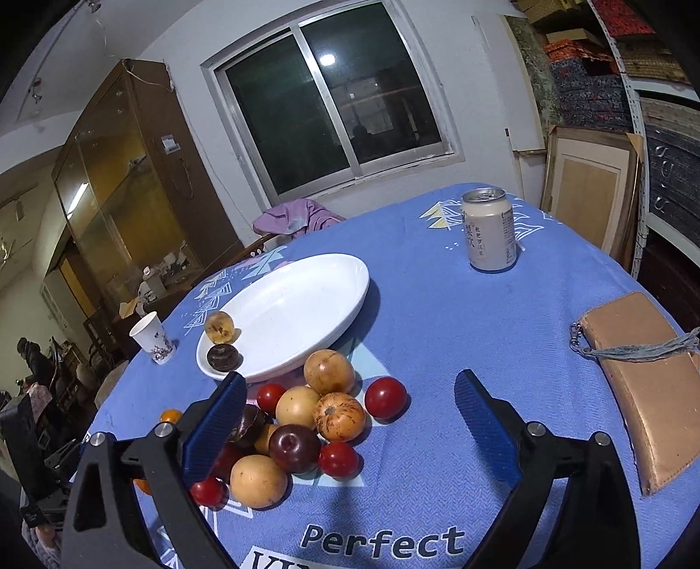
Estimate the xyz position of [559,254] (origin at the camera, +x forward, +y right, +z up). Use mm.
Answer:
(259, 257, 55)

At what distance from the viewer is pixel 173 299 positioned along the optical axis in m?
1.15

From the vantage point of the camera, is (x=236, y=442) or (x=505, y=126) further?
(x=505, y=126)

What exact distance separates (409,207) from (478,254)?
1.077ft

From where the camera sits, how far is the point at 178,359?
0.40 meters

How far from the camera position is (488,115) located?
40.08 inches

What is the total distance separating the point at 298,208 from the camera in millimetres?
1167

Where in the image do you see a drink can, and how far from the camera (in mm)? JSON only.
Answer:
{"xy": [488, 230], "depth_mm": 263}

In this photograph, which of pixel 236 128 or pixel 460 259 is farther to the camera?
pixel 236 128

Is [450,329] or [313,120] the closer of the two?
[450,329]

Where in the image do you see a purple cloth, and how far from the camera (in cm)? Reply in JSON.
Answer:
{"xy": [298, 219], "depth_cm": 116.4}

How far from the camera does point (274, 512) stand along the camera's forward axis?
0.479 feet

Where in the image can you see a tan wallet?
(647,385)

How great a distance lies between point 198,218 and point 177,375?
1154mm

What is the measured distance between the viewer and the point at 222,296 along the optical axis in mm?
570

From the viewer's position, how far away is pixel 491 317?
0.777 feet

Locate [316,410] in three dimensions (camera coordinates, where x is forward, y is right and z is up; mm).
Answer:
(190, -26, -84)

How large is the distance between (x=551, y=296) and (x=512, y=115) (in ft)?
4.43

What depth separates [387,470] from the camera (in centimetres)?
15.5

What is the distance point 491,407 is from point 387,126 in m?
1.54
